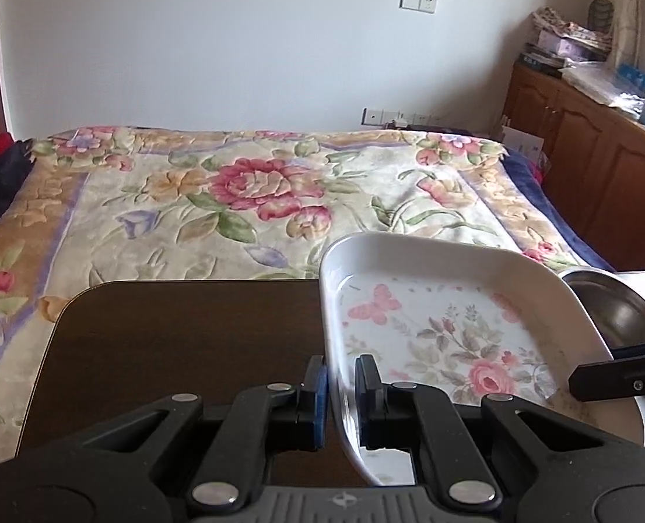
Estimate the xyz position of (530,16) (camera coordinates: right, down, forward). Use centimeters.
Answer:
(100.5, -121.8, 171.3)

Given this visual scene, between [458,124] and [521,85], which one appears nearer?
[521,85]

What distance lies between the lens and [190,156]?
3.474ft

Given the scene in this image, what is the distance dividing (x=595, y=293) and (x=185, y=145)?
3.449ft

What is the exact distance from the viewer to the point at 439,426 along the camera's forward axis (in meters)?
0.078

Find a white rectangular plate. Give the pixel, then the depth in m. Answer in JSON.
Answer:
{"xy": [448, 328], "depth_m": 0.195}

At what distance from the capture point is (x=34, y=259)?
62.9cm

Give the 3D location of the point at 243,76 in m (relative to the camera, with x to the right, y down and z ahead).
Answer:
(-0.353, -0.810, 1.764)

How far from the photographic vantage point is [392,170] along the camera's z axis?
1.112 meters

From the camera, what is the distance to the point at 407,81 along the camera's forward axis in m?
1.884

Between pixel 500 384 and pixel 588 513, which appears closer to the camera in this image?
pixel 588 513

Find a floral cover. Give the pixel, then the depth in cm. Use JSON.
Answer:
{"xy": [249, 194], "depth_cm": 94.0}

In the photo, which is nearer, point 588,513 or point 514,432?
point 588,513

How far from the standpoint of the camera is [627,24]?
1.368 meters

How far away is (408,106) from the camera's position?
1963mm

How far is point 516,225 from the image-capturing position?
976 millimetres

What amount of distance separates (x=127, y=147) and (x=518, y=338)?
1.104 metres

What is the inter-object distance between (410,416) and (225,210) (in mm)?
829

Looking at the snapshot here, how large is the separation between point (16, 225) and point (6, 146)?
326mm

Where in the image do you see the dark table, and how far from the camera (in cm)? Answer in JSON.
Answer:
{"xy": [179, 334], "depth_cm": 28.3}
